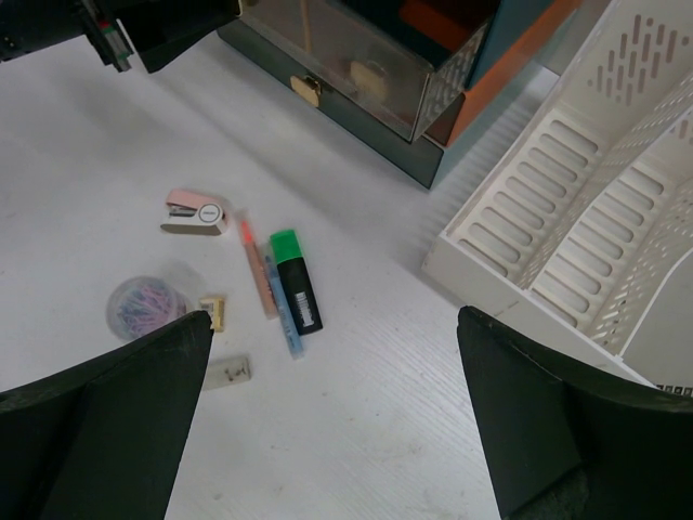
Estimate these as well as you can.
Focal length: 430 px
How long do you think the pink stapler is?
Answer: 0.062 metres
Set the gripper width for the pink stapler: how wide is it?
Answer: 0.040 metres
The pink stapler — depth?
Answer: 0.423 metres
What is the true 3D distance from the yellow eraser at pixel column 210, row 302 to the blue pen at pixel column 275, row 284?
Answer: 0.063 metres
